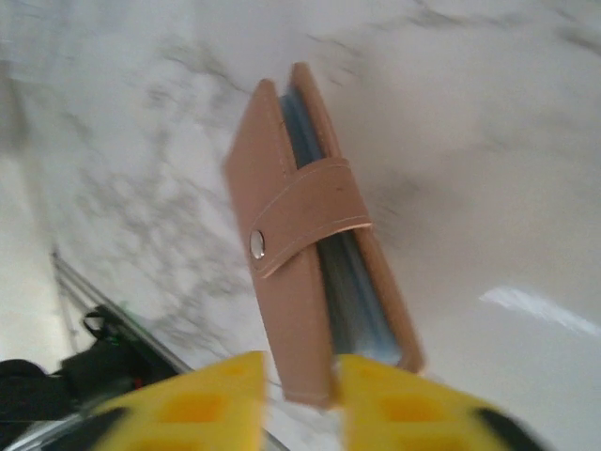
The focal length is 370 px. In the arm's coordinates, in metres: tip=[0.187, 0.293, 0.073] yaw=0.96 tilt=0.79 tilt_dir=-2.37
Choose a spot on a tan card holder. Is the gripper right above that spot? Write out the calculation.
Tan card holder: at (293, 272)
Spot straight below the gripper: (321, 358)
Gap right in the picture: about -0.016 m
Gap up in the picture: about 0.018 m
Picture right, in the arm's axes = (cos(yaw), sin(yaw)) = (cos(0.96), sin(0.96)) = (0.574, 0.819)
Picture up, in the arm's axes = (-sin(yaw), cos(yaw)) = (-0.819, 0.574)
Move = gap right * picture right + gap up * picture up = -0.016 * (0.574, 0.819) + 0.018 * (-0.819, 0.574) = (-0.024, -0.003) m
Target = tip + move = (0.187, 0.293) + (-0.024, -0.003) = (0.163, 0.290) m
Distance to move = sqrt((-0.024)^2 + (-0.003)^2) = 0.024 m
Lined up (within 0.02 m)? 0.024 >= 0.02, so no
